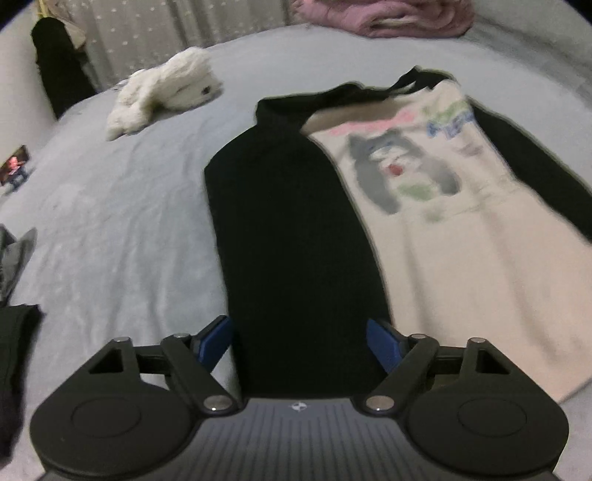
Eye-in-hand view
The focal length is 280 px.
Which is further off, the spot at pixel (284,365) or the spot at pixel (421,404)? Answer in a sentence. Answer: Out of the spot at pixel (284,365) and the spot at pixel (421,404), the one further from the camera is the spot at pixel (284,365).
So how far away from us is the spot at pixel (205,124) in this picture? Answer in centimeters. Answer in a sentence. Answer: In camera coordinates, the spot at pixel (205,124) has a depth of 37.2 centimetres.
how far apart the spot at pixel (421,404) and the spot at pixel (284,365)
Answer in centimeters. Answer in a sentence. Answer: The spot at pixel (284,365) lies at a distance from the spot at pixel (421,404) of about 9.7 centimetres.
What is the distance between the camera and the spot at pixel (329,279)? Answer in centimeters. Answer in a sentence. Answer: The depth of the spot at pixel (329,279) is 16.9 centimetres.
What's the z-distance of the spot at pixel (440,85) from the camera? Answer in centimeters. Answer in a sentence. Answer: In this image, the depth of the spot at pixel (440,85) is roughly 29.2 centimetres.
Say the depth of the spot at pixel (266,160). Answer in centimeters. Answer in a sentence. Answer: The scene depth at the spot at pixel (266,160) is 23.9 centimetres.
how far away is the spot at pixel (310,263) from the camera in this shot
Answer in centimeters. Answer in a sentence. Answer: From the viewpoint of this photo, the spot at pixel (310,263) is 17.8 centimetres away.
